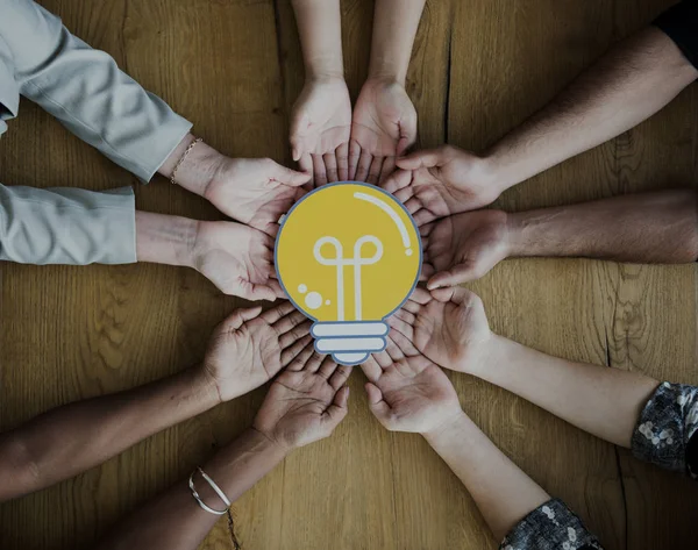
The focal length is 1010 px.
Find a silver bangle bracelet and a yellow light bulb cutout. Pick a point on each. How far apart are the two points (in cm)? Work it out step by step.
Silver bangle bracelet: pixel (214, 488), depth ≈ 124.3 cm
Yellow light bulb cutout: pixel (349, 265), depth ≈ 121.7 cm
Offset in the image plane ≈ 32.2 cm
Depth offset = 124.3 - 121.7 = 2.6 cm
Straight-line distance = √(offset in the image plane² + depth offset²) = √(32.2² + 2.6²) = 32.3 cm
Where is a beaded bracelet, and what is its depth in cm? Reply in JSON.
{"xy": [184, 157], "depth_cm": 126.4}
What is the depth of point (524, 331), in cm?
130.1
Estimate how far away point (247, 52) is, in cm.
131.1
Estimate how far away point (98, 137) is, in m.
1.25
